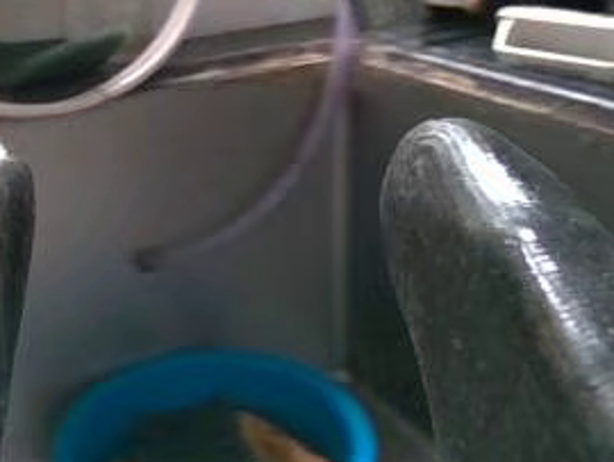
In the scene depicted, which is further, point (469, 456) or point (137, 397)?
point (137, 397)

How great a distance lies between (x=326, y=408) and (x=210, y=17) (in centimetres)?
23.4

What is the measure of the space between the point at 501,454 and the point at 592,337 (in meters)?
0.016

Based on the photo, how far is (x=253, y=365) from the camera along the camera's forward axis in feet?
1.732

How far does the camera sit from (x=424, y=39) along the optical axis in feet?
1.683

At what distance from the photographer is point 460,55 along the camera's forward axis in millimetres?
479

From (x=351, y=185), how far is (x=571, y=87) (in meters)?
0.164

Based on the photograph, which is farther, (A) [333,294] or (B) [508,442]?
(A) [333,294]

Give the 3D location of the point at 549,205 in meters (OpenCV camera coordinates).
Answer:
(0.020, -0.002, 0.082)

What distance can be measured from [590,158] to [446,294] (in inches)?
13.04

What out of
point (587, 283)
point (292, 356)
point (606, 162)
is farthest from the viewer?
point (292, 356)

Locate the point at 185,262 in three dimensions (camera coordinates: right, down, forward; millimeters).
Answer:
(-70, 18, 523)

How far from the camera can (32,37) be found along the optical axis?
0.482 meters

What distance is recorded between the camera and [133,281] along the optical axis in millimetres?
509

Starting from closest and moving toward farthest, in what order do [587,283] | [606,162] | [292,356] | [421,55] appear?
[587,283] → [606,162] → [421,55] → [292,356]

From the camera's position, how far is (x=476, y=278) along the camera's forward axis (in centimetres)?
8.1

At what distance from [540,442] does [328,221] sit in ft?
1.619

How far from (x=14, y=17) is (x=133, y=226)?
0.133 metres

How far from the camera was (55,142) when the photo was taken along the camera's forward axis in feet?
1.511

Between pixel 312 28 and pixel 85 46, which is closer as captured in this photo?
pixel 85 46

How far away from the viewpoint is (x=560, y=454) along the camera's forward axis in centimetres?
6.9

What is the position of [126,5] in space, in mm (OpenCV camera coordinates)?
(-100, -126, 492)

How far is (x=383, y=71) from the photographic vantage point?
50.7 centimetres
